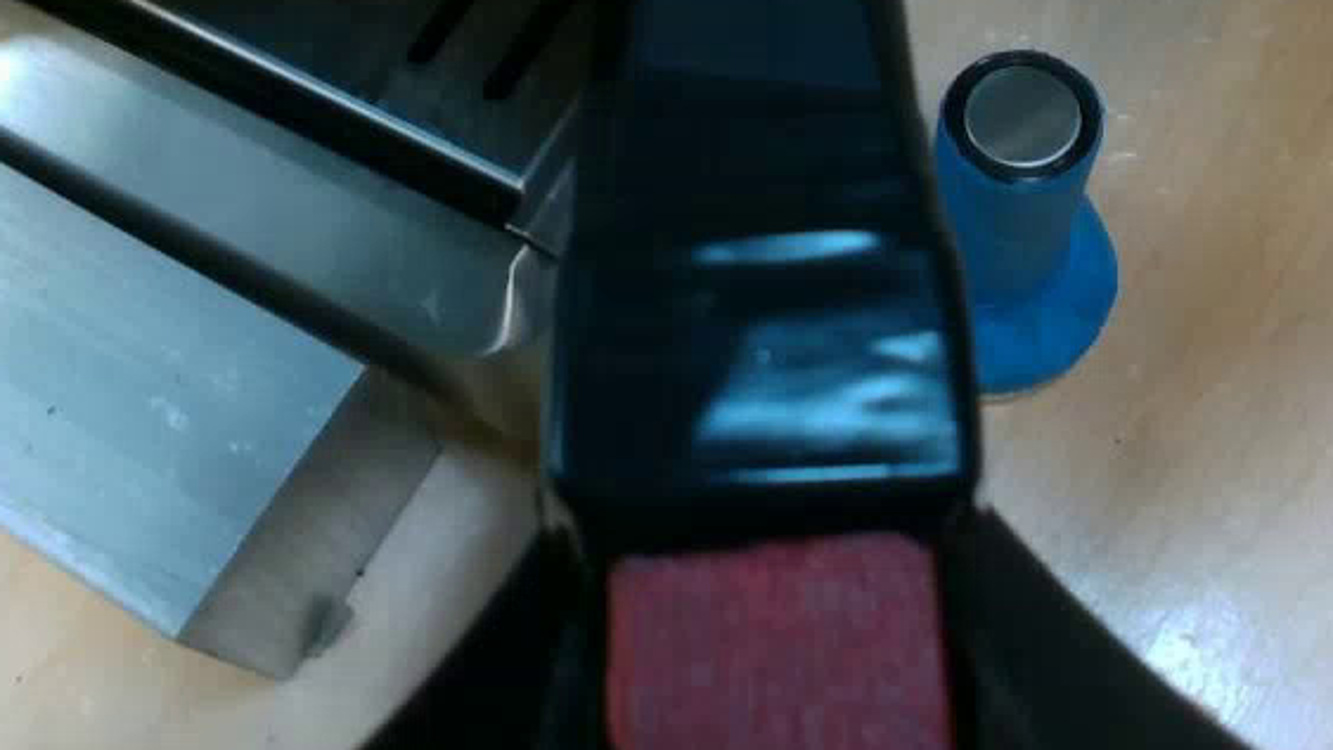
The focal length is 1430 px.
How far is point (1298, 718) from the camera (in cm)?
25.3
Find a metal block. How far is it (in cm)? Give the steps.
Location: (124, 422)
Edges: (43, 553), (197, 273)
Size in the image = sqrt((197 - 43)**2 + (553 - 273)**2) = 320 px
Physical size ~ 5.0 cm
Distance from the camera = focal length * physical size / size in the image = 1430 * 5.0 / 320 = 22.3 cm
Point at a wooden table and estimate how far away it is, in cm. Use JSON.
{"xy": [1260, 20], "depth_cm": 30.8}
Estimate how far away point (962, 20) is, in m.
0.313
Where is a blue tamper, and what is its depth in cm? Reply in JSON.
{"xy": [1019, 221], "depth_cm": 23.3}
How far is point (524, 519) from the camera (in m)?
0.277
